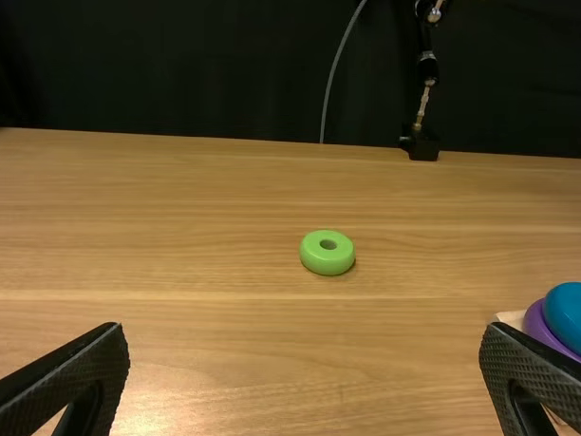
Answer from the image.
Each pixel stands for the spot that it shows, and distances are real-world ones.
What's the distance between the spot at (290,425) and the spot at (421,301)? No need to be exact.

0.16 meters

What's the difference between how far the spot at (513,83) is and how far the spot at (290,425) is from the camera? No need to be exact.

0.44 meters

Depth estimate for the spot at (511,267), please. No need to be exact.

0.37 meters

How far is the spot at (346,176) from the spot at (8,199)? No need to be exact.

0.41 meters

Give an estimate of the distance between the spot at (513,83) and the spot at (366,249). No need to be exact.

0.51 meters

